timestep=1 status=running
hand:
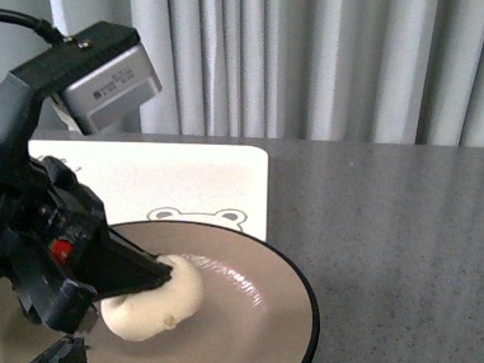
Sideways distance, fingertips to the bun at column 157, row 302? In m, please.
Left by 0.058 metres.
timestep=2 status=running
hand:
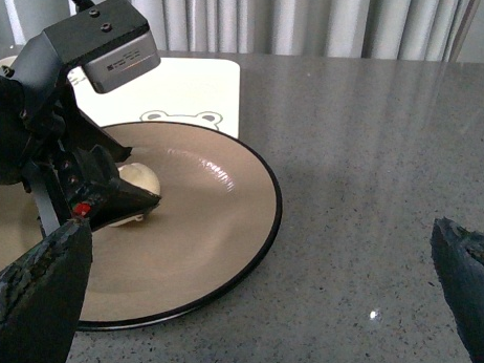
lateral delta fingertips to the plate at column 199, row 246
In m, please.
Left by 0.023 metres.
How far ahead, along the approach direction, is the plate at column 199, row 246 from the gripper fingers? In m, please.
0.143 metres.
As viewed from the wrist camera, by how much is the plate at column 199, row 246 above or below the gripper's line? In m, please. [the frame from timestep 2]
Down by 0.148 metres.
